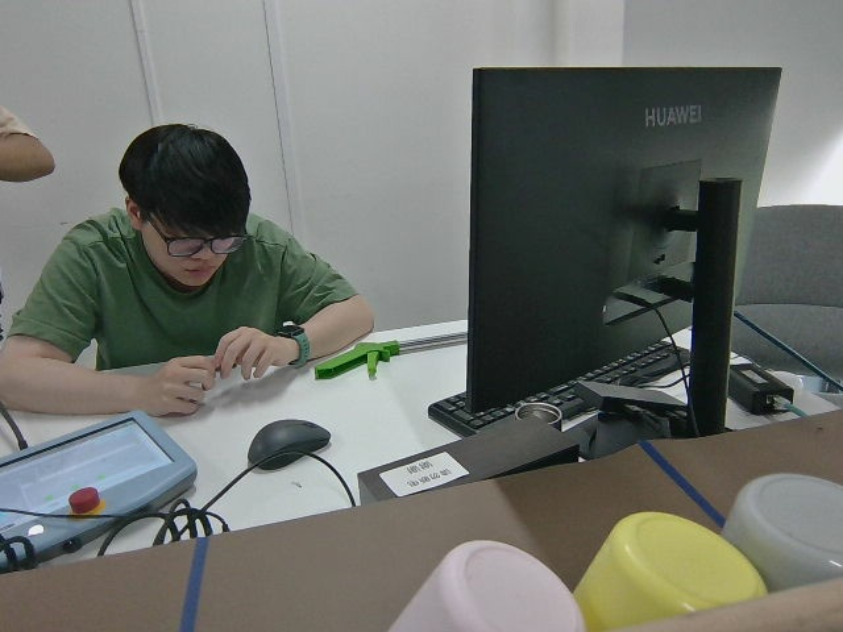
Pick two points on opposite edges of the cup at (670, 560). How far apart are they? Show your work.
Physical span ≈ 6.0 cm
Edge pixels: (579, 581), (733, 547)
Span in the image = √((733 − 579)² + (581 − 547)²) = 158 px
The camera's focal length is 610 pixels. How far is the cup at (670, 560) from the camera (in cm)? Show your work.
Distance from the camera = focal length × physical span ÷ span in the image = 610 × 6.0 ÷ 158 = 23.2 cm
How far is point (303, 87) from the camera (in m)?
2.18
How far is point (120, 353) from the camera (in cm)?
111.6
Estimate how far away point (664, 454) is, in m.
0.56
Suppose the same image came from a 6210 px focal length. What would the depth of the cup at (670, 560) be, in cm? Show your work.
Distance from the camera = focal length × physical span ÷ span in the image = 6210 × 6.0 ÷ 158 = 235.8 cm
